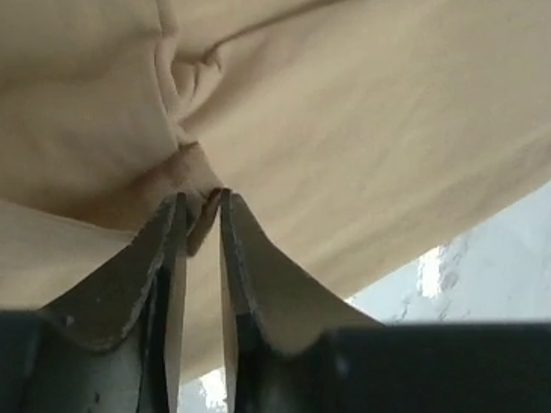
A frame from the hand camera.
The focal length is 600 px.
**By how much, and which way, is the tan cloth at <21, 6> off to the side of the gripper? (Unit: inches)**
Just about 1.9 in to the left.

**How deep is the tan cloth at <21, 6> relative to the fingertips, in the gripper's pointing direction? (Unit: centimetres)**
Close to 5.0 cm.

